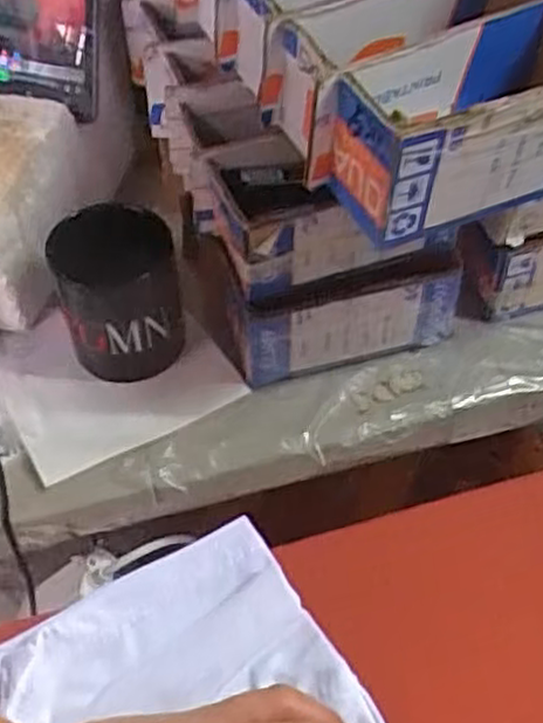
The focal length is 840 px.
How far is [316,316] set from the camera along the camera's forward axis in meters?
0.555

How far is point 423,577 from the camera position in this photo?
35.3 cm

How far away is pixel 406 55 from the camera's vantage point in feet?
1.447

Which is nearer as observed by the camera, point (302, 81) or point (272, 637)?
point (272, 637)

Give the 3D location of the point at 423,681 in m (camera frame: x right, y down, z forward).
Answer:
(0.062, 0.132, 0.337)

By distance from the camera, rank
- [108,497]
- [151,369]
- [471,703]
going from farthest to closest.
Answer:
[151,369]
[108,497]
[471,703]

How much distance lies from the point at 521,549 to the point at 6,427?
1.202 feet

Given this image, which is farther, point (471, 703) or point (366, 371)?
point (366, 371)

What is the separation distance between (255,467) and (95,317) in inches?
5.69

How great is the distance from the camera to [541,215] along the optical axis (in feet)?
1.869

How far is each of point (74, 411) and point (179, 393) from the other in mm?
73

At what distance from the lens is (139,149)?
2.489 ft

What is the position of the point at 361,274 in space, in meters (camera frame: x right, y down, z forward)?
(0.060, -0.059, 0.563)

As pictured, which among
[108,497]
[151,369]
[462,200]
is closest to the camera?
[462,200]

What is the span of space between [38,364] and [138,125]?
24.4 centimetres

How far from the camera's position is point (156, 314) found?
55.6 centimetres

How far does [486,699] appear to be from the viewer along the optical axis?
33.0 cm

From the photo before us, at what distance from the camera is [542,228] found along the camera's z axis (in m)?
0.583

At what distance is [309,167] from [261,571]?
222 mm

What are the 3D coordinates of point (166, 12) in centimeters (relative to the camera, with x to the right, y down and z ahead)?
(-7.7, -25.9, 63.5)

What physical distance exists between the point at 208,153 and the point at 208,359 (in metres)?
0.163

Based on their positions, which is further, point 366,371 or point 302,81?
point 366,371

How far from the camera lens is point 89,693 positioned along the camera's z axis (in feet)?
1.113
